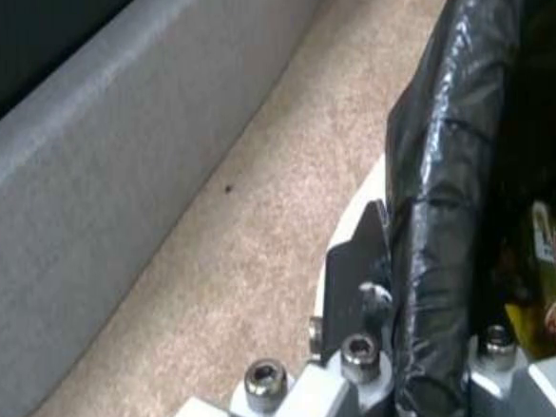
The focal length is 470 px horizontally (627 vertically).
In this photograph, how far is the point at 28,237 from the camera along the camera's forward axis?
0.406m

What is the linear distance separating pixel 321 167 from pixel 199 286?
7.09 inches

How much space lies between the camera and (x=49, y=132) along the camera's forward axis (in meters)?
0.401

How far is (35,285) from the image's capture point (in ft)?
1.392

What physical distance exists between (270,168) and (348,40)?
23.7 centimetres

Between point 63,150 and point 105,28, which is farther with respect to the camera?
point 105,28

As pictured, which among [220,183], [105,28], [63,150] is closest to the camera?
[63,150]

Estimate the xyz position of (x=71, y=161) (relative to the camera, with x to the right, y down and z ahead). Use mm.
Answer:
(-174, -29, 422)

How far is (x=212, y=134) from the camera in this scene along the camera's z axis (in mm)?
584

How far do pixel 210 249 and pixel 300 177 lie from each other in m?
0.125

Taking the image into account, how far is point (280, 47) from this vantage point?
2.234 feet

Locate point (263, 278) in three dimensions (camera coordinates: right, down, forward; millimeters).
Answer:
(-13, 56, 492)

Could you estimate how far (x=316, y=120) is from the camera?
627 millimetres

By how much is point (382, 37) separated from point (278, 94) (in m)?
0.175

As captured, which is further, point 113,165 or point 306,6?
point 306,6

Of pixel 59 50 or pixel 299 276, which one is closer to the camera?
pixel 59 50

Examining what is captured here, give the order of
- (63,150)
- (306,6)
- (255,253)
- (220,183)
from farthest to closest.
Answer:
(306,6), (220,183), (255,253), (63,150)

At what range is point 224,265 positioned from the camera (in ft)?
1.693

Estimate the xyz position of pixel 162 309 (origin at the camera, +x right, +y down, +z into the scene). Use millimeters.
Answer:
(-119, 80, 500)

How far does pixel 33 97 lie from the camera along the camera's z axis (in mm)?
413

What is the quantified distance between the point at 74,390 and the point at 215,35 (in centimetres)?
31.4

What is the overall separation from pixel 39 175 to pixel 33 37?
86 mm

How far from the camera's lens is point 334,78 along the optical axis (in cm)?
67.5
